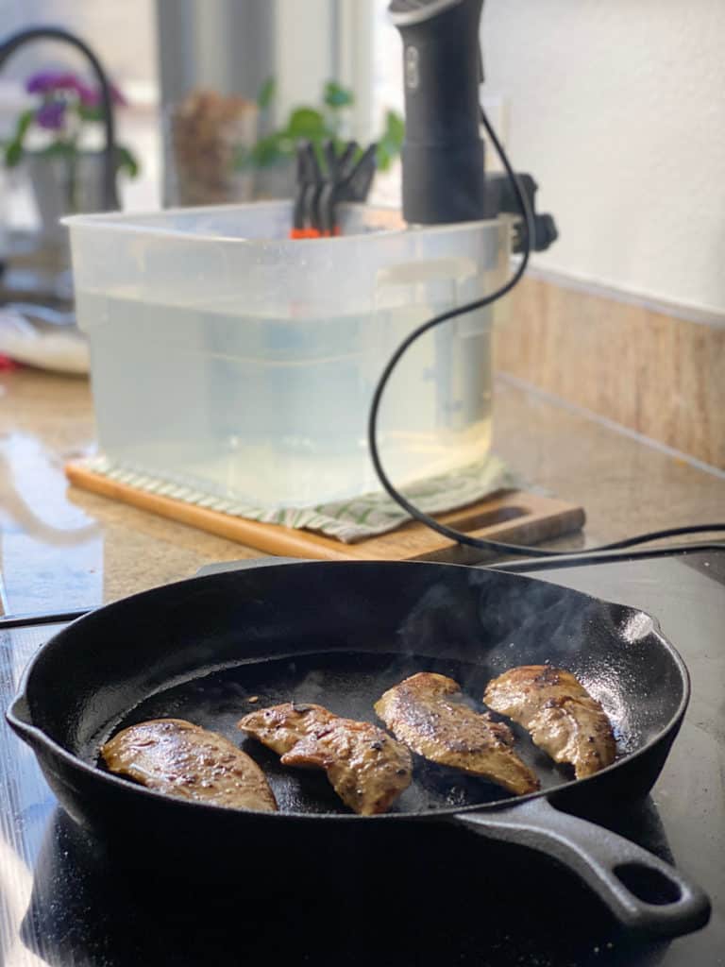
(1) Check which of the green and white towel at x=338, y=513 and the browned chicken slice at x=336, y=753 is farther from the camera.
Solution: The green and white towel sits farther back.
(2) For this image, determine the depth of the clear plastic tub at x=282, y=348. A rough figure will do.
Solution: Depth: 44 inches.
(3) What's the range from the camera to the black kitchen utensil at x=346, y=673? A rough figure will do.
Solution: The black kitchen utensil at x=346, y=673 sits about 36 inches away.
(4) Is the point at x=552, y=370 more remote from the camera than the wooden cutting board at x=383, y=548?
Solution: yes
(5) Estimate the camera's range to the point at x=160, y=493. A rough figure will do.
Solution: Around 47 inches.
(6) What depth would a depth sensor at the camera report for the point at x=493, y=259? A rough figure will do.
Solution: It's 48 inches away.
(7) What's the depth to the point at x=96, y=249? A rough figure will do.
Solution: I'd say 48 inches.
